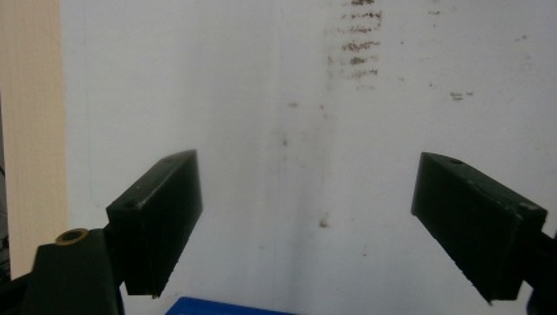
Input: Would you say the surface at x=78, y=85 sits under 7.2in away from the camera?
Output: No
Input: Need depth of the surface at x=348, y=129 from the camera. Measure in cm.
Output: Roughly 22.5cm
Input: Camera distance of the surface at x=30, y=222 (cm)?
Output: Roughly 28.1cm
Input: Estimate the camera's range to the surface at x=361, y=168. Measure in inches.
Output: Roughly 8.9in
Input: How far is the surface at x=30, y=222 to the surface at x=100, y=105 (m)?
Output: Roughly 0.144m
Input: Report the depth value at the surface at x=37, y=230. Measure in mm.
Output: Roughly 281mm
